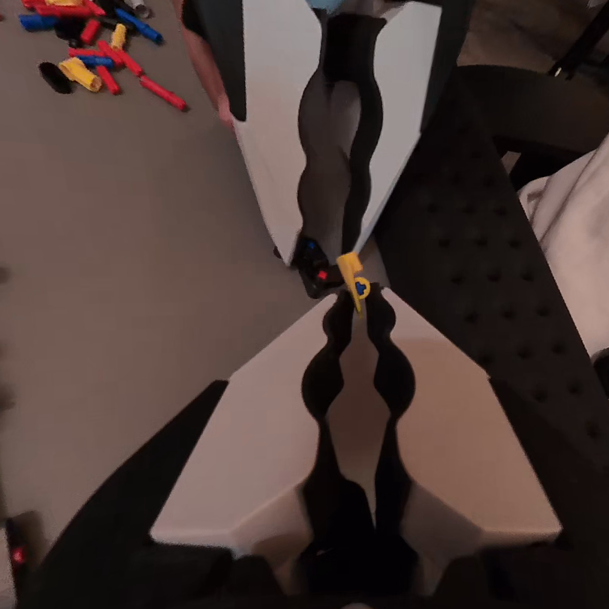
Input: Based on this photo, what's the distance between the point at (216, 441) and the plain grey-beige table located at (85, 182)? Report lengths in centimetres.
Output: 16 centimetres
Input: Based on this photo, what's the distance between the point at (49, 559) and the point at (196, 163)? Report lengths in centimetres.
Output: 19 centimetres
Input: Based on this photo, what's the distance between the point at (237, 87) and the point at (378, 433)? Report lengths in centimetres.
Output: 14 centimetres
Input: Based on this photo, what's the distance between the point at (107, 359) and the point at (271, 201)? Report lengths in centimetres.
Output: 9 centimetres
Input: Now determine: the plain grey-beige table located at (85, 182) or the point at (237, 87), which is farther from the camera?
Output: The plain grey-beige table located at (85, 182), it's more distant.
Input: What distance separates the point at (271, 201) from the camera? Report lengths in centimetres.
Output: Depth: 17 centimetres.
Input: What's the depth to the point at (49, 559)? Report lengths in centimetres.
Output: Looks like 6 centimetres.
